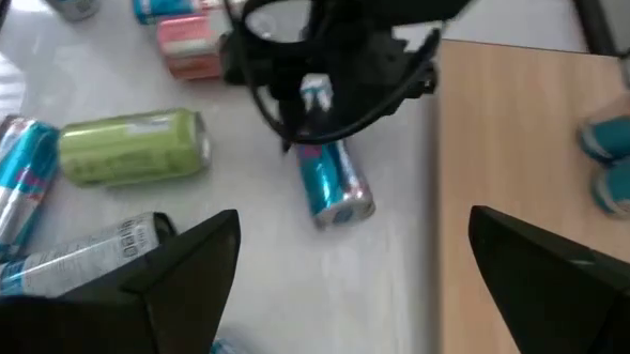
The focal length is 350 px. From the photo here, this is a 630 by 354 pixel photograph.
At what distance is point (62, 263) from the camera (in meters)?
0.281

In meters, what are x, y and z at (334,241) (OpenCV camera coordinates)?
(0.019, 0.064, 0.347)

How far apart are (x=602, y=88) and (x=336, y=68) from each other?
0.315 meters

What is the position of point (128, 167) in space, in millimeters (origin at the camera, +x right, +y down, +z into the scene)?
(-167, -9, 311)

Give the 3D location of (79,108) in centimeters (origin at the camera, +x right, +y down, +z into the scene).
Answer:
(-26.6, -7.7, 38.9)

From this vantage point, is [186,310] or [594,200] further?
[594,200]

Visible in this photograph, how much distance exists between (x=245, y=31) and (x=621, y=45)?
1.486ft

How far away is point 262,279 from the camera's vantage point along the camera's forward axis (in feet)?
1.100

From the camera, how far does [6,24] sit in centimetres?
42.2

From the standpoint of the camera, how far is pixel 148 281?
0.062 metres

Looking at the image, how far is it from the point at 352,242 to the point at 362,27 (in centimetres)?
21.0

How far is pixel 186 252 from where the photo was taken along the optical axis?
7.4cm

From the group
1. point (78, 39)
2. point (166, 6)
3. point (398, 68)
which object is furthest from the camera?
point (78, 39)

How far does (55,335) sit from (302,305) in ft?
1.006

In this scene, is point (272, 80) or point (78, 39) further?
point (78, 39)

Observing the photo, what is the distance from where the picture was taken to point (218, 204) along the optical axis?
14.06 inches

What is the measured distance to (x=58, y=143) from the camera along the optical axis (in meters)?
0.305

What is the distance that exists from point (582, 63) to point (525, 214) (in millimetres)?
191

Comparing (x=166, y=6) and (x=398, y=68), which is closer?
(x=398, y=68)

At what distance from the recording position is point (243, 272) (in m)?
0.337

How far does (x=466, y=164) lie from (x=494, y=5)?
26.2cm

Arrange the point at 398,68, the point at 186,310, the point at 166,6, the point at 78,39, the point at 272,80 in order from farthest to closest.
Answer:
the point at 78,39, the point at 166,6, the point at 272,80, the point at 398,68, the point at 186,310

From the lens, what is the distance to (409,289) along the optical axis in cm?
33.4
